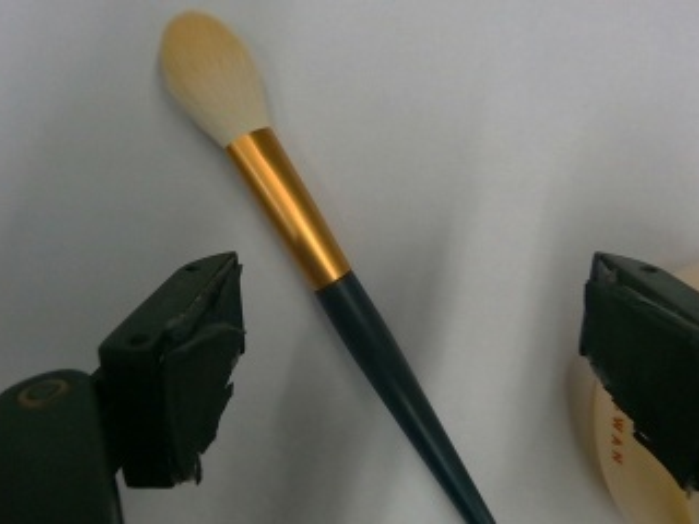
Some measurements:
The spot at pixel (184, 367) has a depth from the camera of 7 cm.
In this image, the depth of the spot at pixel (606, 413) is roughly 14 cm.
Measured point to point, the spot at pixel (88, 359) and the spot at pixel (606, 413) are 15 cm apart.
